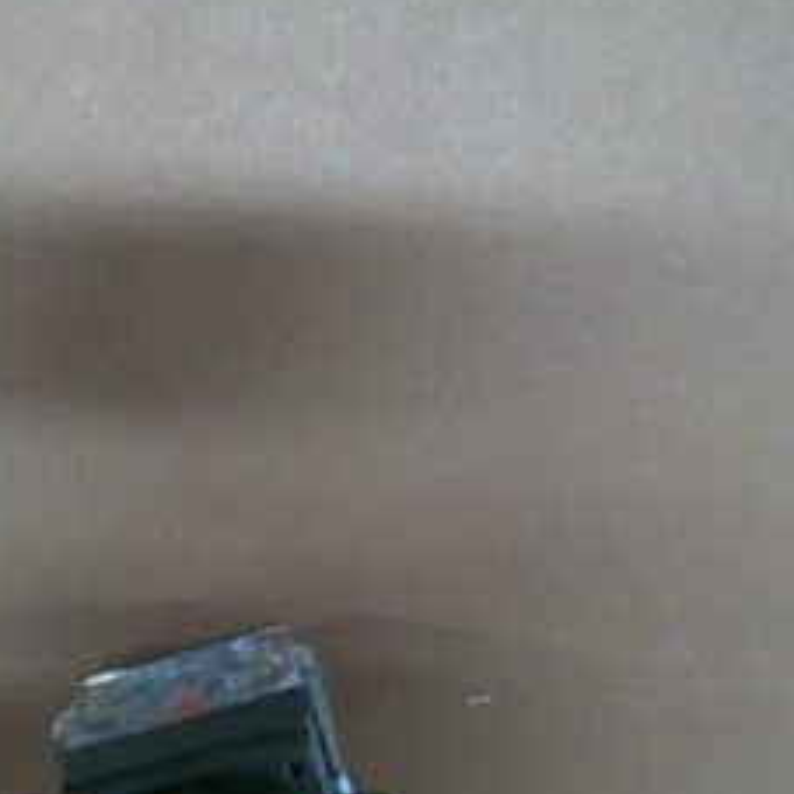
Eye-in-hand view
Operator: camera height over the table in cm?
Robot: It's 20.3 cm up.
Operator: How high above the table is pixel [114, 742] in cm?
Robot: Its height is 4.2 cm.
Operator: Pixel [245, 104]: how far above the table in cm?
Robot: Its height is 0.0 cm.
